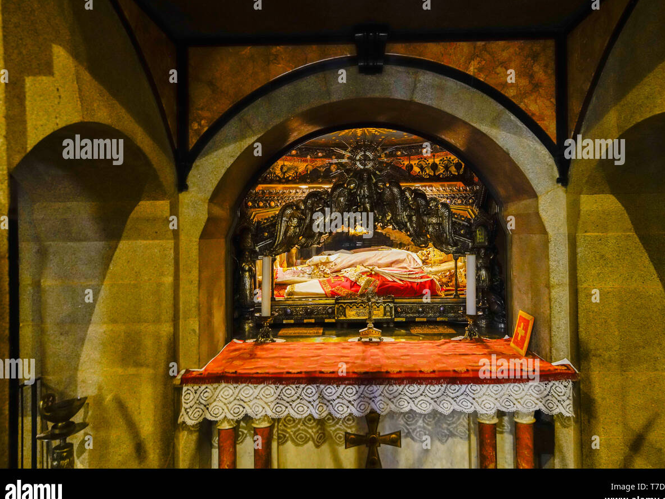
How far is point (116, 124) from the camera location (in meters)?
2.18

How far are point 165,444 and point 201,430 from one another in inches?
11.8

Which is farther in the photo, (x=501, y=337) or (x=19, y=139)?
(x=501, y=337)

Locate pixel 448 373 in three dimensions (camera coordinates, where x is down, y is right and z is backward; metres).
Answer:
(0.95, 0.89, -2.62)

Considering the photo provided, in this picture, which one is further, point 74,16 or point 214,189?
point 214,189

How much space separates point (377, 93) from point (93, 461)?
3.69m

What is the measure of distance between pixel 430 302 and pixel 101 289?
10.00 feet

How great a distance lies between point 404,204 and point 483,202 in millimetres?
905

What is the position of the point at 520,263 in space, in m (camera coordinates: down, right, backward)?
(0.13, 1.77, -3.20)

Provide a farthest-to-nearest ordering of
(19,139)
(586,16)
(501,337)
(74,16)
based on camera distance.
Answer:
1. (501,337)
2. (586,16)
3. (74,16)
4. (19,139)

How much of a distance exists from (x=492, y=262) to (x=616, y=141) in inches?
62.2

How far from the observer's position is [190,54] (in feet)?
9.45

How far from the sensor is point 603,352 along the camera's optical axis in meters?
2.62

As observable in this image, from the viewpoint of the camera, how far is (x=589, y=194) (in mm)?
2605

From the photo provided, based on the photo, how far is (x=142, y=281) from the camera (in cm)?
278

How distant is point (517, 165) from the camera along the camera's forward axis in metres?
2.78

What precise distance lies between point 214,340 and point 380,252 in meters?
1.99

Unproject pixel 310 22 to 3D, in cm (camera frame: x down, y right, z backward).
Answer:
(-172, -16, -263)

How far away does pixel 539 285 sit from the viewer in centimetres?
288

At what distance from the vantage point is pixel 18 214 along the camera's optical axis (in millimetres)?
2723

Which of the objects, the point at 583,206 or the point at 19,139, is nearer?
the point at 19,139

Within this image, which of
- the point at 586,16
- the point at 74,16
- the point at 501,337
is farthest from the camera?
the point at 501,337

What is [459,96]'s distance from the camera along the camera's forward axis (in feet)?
9.22
